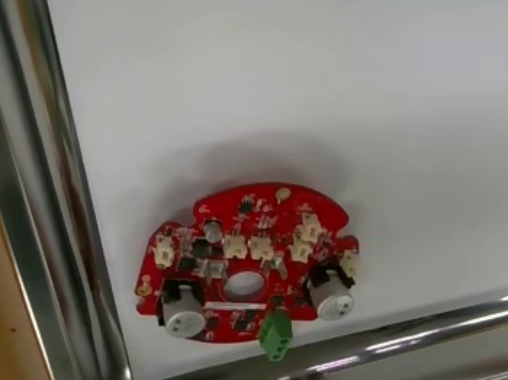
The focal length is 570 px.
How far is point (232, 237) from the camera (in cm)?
22.1
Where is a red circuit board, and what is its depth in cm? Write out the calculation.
Pixel: (282, 235)
Edge pixels: (138, 295), (339, 234)
Apparent span = √((339 − 138)² + (295 − 234)²) = 210 px
True span ≈ 8.6 cm
Distance from the camera = focal length × true span / apparent span = 570 × 8.6 / 210 = 23.3 cm
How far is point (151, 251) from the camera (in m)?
0.220
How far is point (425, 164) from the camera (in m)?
0.240
